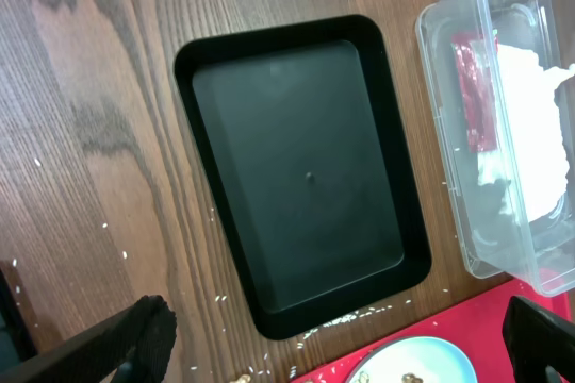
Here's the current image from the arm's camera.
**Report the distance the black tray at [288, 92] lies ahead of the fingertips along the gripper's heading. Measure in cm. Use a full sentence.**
The approach depth from the fingertips to the black tray at [288, 92] is about 27.7 cm.

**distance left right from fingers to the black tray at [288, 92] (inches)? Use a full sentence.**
Centering the tool tip on the black tray at [288, 92] calls for a sideways translation of 2.0 in left.

